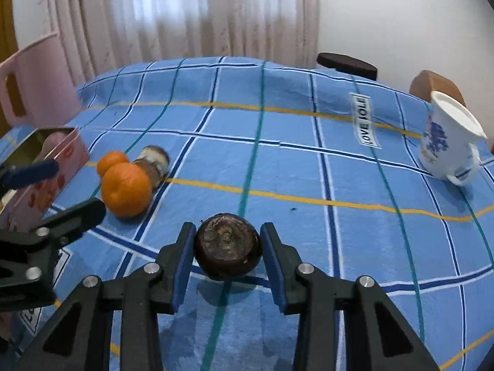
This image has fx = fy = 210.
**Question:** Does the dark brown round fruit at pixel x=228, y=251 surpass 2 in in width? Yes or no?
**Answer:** no

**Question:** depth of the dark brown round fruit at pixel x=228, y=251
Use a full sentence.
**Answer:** From where the picture was taken, the dark brown round fruit at pixel x=228, y=251 is about 10.5 cm away.

